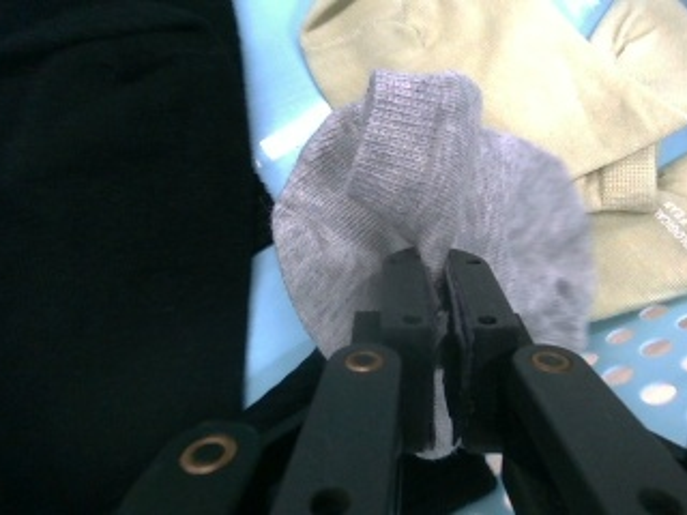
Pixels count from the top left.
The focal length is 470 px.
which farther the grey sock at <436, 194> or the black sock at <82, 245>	The black sock
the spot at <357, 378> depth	68 mm
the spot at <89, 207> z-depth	135 mm
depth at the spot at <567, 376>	66 mm
